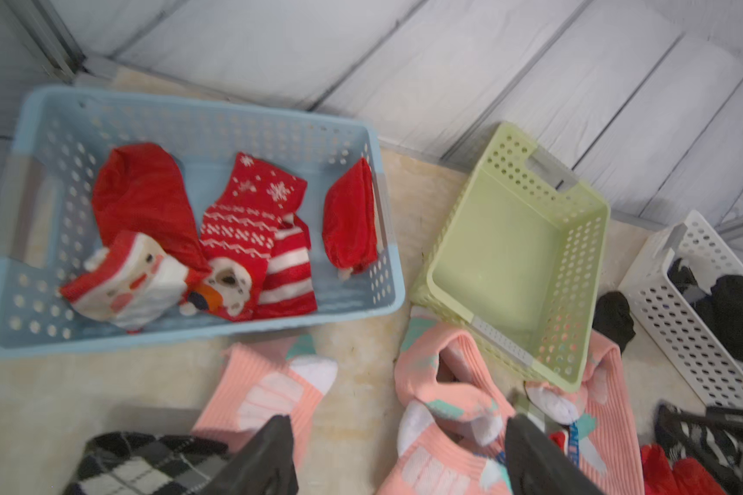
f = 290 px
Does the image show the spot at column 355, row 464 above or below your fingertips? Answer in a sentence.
In the image, the spot at column 355, row 464 is below the fingertips.
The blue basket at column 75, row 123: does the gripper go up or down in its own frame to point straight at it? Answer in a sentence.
In gripper coordinates, pointing straight at the blue basket at column 75, row 123 requires the gripper to move up.
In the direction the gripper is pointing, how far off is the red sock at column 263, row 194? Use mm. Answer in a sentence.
Depth-wise, along the approach, the red sock at column 263, row 194 lies in front of the fingers by 256 mm.
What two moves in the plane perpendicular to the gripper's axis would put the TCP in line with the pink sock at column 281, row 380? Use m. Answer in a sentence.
The in-plane displacement from the gripper axis to the pink sock at column 281, row 380 amounts to 0.096 m left and 0.116 m down.
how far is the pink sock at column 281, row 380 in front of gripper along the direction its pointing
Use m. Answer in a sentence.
The forward offset of the pink sock at column 281, row 380 from the gripper's fingertips along the approach axis is 0.120 m.
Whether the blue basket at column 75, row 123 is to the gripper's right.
no
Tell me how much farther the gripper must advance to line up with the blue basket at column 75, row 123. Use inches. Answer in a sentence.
Projected onto the approach axis, the distance from the fingertips to the blue basket at column 75, row 123 comes to 9.0 in.
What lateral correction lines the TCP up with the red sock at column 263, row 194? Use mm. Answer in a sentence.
Lining my fingers up with the red sock at column 263, row 194 takes a sideways move of 141 mm left.
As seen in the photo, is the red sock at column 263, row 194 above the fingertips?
Yes.
